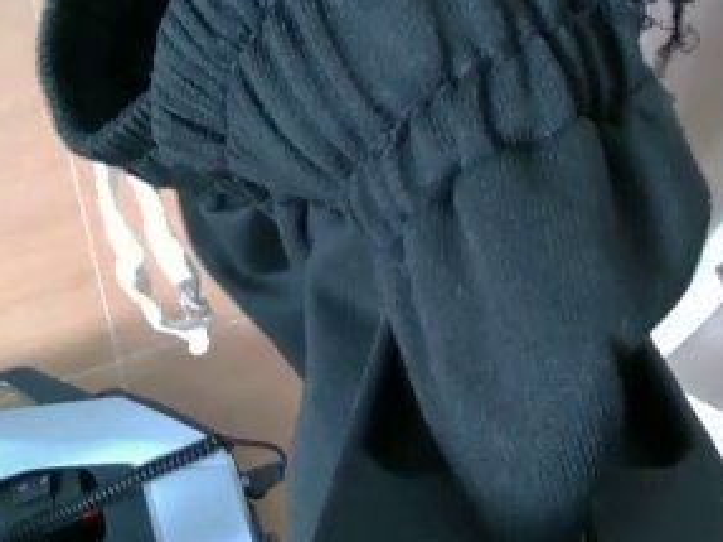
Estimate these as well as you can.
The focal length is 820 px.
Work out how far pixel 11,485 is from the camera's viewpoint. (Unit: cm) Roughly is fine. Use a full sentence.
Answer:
Pixel 11,485 lies at roughly 97 centimetres from the camera.
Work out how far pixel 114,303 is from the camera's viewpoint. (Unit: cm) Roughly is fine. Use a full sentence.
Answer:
Pixel 114,303 lies at roughly 129 centimetres from the camera.
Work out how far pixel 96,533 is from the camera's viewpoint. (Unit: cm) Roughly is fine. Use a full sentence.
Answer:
Pixel 96,533 lies at roughly 97 centimetres from the camera.
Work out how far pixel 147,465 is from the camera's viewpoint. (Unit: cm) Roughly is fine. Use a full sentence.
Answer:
Pixel 147,465 lies at roughly 99 centimetres from the camera.
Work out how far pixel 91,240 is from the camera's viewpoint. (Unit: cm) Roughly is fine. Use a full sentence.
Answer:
Pixel 91,240 lies at roughly 134 centimetres from the camera.
